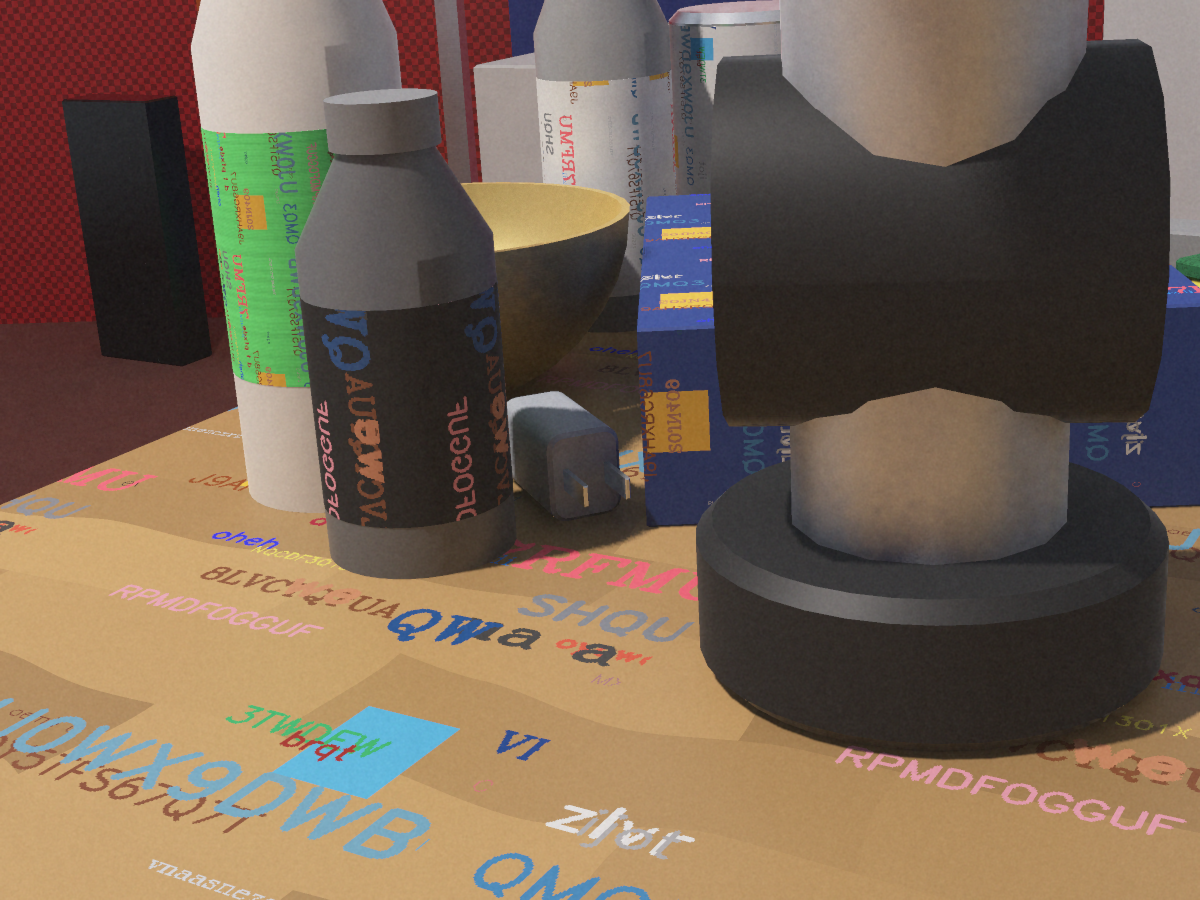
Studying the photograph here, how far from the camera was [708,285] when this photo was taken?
515 mm

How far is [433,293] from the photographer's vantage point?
1.447 feet

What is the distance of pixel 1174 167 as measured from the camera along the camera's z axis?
219.4 cm

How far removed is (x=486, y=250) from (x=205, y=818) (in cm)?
17.3

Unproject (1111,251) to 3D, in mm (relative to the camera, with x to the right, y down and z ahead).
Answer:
(99, -38, 329)

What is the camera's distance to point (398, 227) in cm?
43.7

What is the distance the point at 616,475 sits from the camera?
1.599 feet

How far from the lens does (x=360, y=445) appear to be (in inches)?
17.87

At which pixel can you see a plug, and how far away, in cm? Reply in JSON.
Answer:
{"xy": [565, 456], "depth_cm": 49.1}

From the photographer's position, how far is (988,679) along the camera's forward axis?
34.9cm

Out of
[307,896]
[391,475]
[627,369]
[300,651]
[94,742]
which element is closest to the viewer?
[307,896]

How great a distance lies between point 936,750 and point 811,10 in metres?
0.155

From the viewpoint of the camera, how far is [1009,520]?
14.35 inches

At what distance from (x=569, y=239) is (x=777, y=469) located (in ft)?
0.582

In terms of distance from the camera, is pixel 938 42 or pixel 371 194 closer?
pixel 938 42

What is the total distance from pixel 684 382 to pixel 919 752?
149 mm

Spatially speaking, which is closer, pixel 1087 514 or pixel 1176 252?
pixel 1087 514

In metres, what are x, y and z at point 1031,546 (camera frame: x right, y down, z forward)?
(0.094, 0.021, 0.370)
